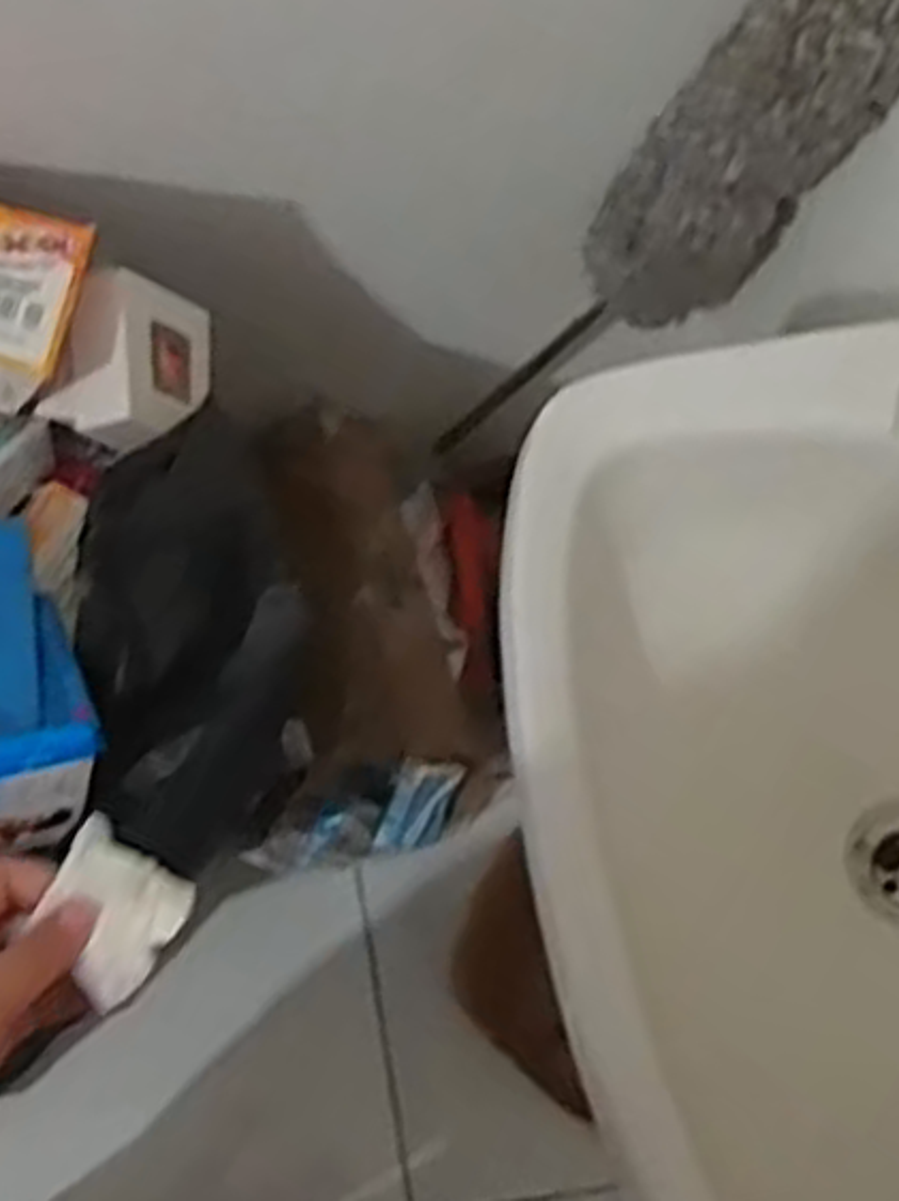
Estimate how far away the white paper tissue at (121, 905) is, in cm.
48.2
